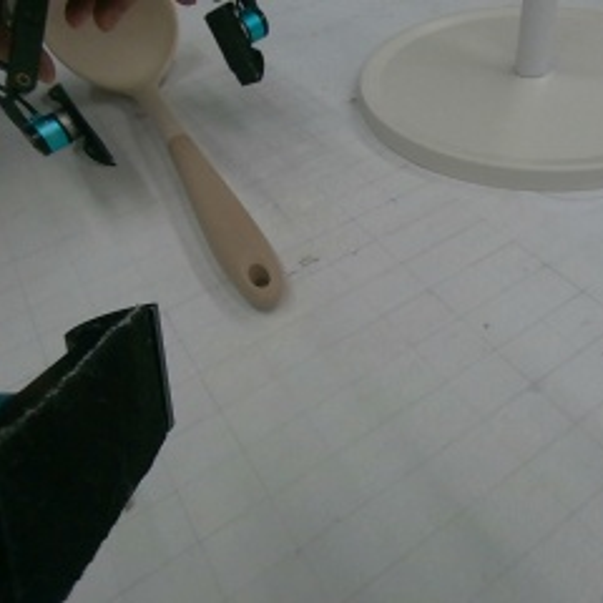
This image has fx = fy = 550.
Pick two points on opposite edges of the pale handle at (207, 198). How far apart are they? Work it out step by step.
Real size ≈ 1.9 cm
Opposite edges: (194, 208), (227, 186)
Size in pixels = √((227 - 194)² + (208 - 186)²) = 40 px
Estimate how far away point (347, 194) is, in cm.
27.3
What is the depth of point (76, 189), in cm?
29.4
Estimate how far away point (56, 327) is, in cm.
22.5
